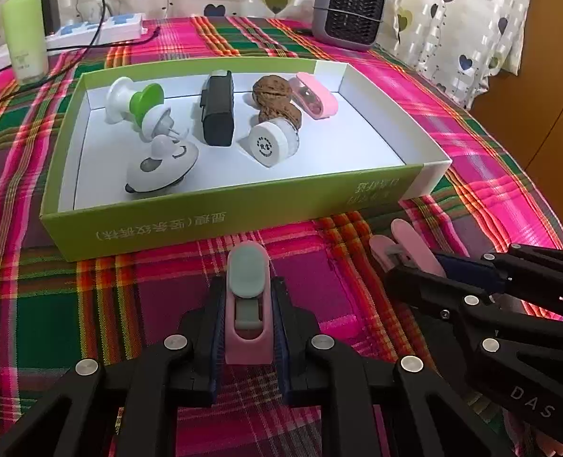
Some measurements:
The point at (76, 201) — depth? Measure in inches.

approximately 5.2 inches

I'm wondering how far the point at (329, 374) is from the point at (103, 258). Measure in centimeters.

approximately 11.2 centimeters

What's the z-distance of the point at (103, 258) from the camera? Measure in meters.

approximately 0.120 meters

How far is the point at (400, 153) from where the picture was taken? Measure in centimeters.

approximately 22.0 centimeters

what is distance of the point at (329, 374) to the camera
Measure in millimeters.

approximately 71 millimeters

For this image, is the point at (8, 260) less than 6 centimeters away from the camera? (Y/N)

N

